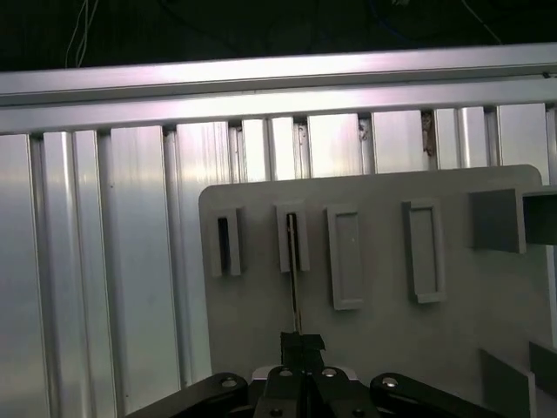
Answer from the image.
Q: Is there a grey fixture plate in this image? Answer yes or no.
A: yes
